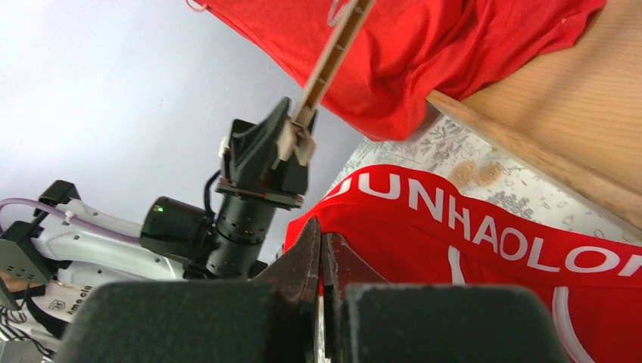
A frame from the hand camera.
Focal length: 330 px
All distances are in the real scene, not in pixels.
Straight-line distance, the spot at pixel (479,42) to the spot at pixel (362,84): 166 millimetres.
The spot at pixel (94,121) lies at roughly 694 millimetres from the camera.
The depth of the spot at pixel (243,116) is 727 millimetres.
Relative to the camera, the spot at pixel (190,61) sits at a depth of 680 millimetres.
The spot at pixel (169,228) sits 325 millimetres from the camera.
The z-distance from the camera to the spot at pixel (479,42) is 436 millimetres.
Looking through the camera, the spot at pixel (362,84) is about 495 millimetres away.
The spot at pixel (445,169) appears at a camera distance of 417 millimetres.
